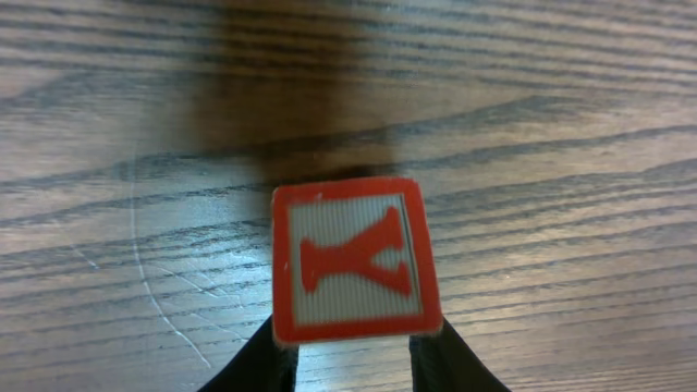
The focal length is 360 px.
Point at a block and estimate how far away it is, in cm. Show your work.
Location: (354, 271)
Edges: (273, 266), (431, 252)
Size in pixels = √((431 − 273)² + (266 − 252)²) = 159 px
True size ≈ 3.1 cm
Depth = focal length × true size ÷ size in pixels = 360 × 3.1 ÷ 159 = 7.0 cm
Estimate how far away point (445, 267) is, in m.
0.112
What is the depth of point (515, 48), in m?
0.081
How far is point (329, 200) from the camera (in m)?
0.074
